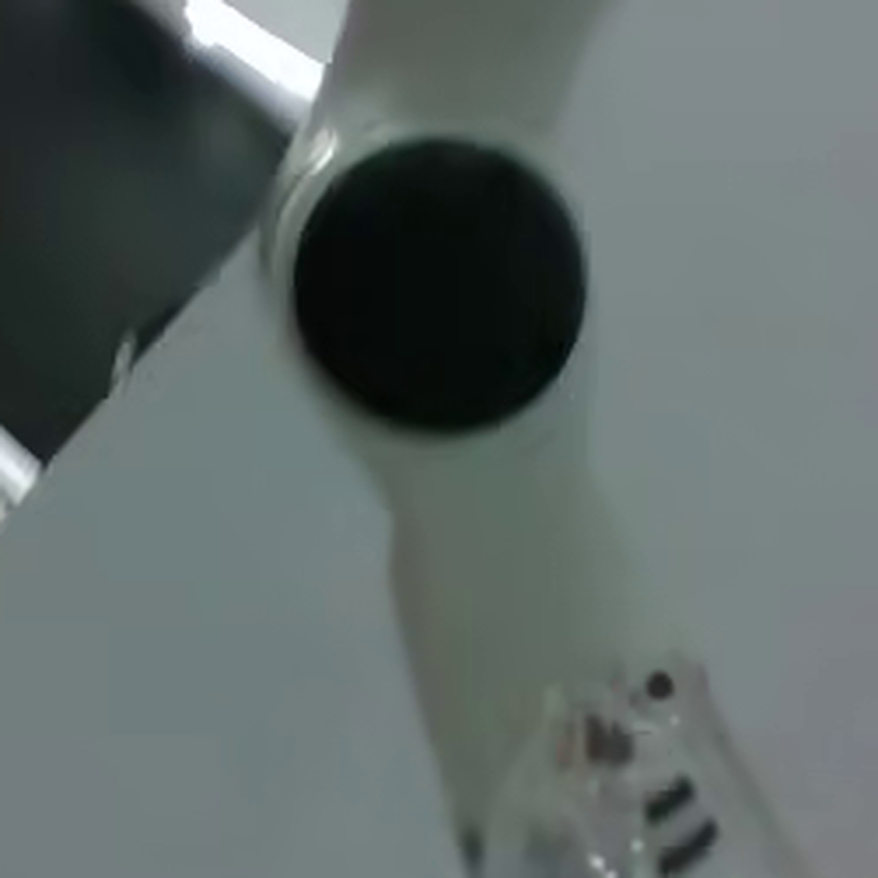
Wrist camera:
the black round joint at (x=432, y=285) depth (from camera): 375 mm.
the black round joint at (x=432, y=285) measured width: 52 mm.
